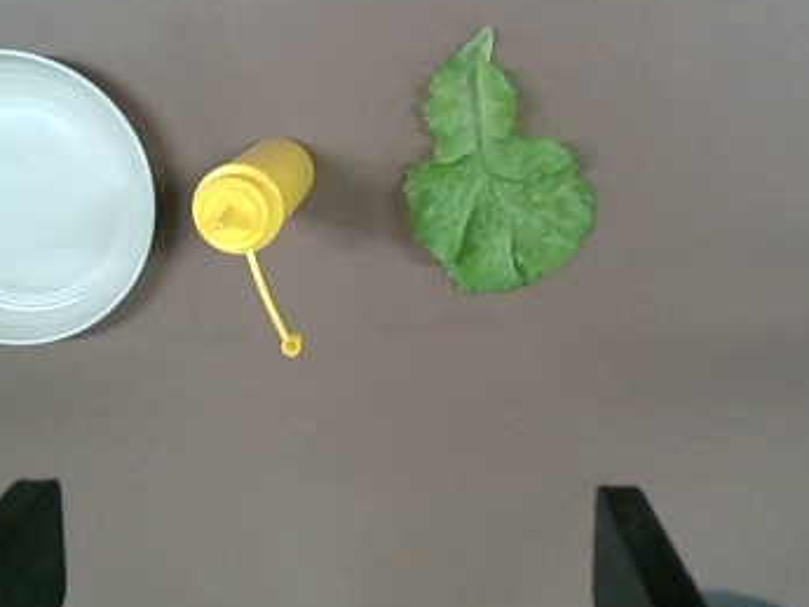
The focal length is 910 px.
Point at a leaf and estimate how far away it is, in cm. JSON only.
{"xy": [502, 198], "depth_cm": 58.5}
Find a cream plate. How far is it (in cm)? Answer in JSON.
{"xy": [8, 198], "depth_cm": 61.2}
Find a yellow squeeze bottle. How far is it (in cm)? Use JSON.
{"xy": [247, 198], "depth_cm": 45.3}
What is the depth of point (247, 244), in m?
0.456
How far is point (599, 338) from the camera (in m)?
0.616
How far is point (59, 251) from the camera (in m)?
0.615
